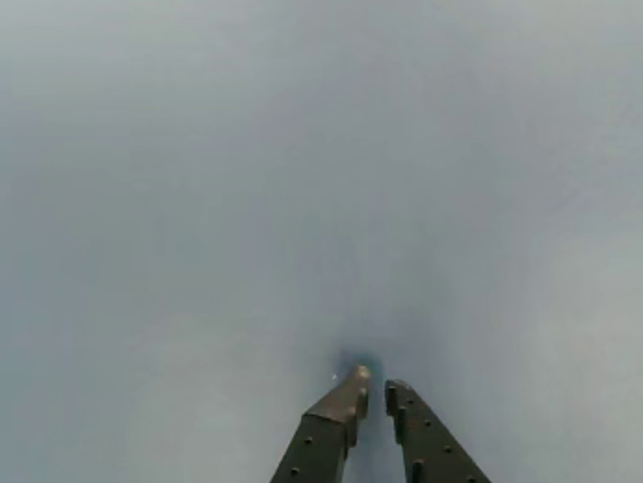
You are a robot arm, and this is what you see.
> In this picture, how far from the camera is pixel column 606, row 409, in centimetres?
13.9 cm.
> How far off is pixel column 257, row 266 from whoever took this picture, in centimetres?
15.9 cm.
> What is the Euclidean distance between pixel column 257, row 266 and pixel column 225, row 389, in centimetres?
4.4 cm.
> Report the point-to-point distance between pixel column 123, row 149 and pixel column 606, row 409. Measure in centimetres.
18.6 cm.
